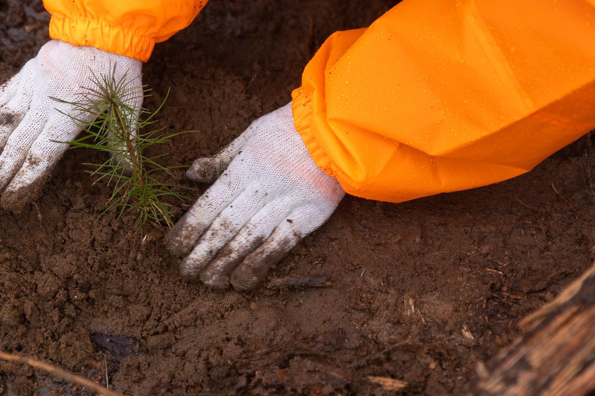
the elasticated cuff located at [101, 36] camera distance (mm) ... 668
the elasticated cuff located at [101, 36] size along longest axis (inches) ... 4
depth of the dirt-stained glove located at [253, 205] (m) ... 0.68
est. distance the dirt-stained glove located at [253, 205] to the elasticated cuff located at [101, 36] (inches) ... 8
